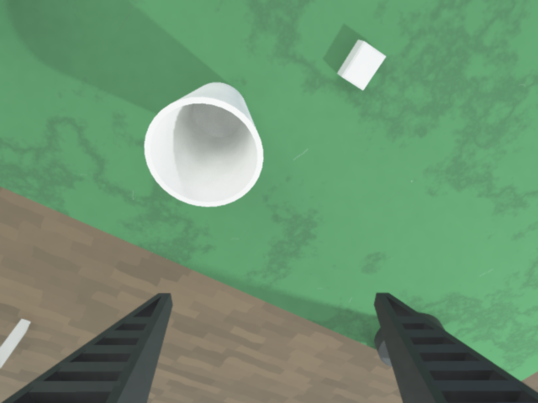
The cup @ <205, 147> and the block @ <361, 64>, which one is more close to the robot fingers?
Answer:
The cup.
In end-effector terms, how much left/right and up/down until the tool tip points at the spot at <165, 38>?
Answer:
0.078m to the left and 0.076m up should do it.
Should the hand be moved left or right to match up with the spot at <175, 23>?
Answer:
That's left.
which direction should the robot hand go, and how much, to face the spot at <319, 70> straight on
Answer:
Translate 0.038m to the right and 0.053m up.
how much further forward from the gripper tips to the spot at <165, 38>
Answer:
About 0.184m.
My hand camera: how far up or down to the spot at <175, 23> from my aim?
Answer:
0.085m up.
